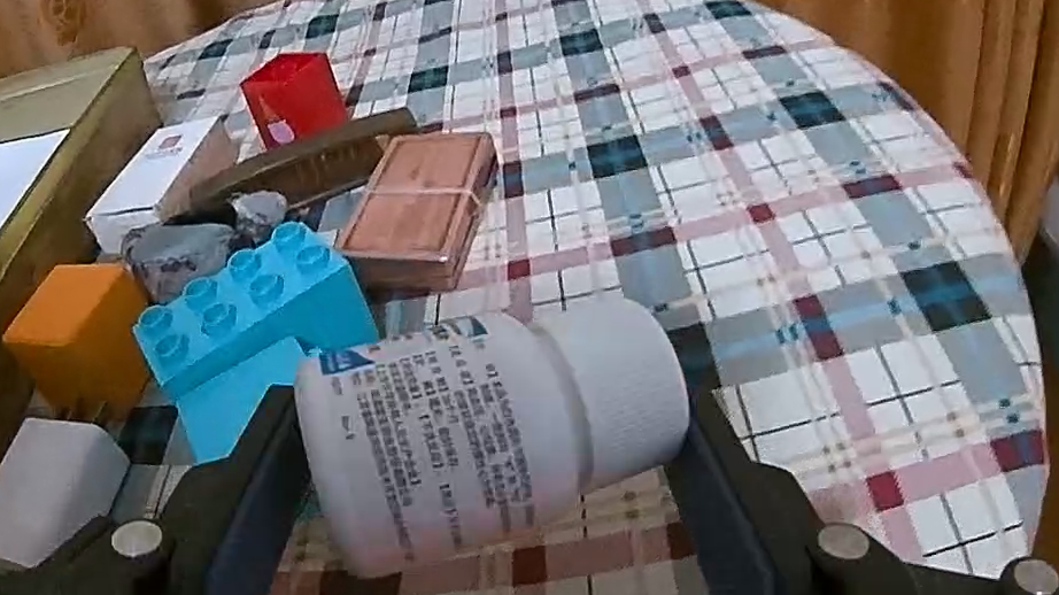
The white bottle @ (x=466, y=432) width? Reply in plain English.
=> The white bottle @ (x=466, y=432) is roughly 3.3 cm across.
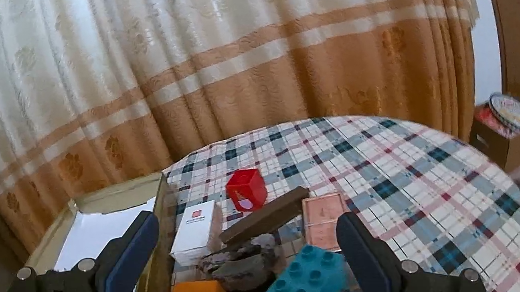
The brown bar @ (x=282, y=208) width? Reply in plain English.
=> The brown bar @ (x=282, y=208) is roughly 2.6 cm across.
